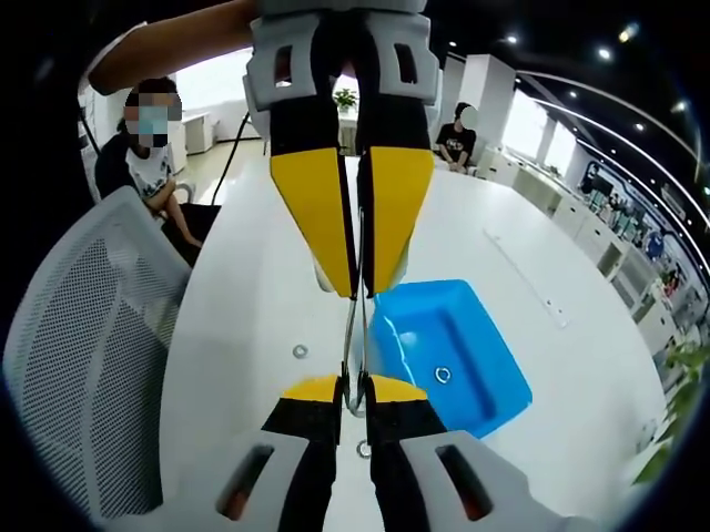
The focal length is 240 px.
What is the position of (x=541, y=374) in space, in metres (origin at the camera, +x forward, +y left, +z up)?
(0.225, -0.254, -0.142)

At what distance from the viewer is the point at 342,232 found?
69mm

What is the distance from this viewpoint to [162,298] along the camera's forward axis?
224 millimetres

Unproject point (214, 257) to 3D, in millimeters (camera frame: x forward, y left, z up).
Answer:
(299, 209, 19)

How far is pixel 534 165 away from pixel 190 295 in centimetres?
511.4

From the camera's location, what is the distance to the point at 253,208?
41.1 cm

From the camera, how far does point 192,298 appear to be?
0.239m

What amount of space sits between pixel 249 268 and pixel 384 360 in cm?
21.0

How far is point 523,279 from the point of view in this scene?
0.378m

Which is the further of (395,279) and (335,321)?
(335,321)

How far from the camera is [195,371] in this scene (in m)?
0.177

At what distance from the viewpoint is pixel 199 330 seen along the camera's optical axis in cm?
21.2

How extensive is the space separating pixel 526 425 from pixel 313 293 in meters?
0.310

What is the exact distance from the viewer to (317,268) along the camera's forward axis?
0.072 metres

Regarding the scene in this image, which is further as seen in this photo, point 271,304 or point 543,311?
point 543,311

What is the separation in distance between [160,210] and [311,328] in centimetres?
72.7

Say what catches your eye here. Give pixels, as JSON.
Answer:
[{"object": "slim tweezers", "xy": [354, 333]}]

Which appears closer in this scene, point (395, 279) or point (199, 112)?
point (395, 279)
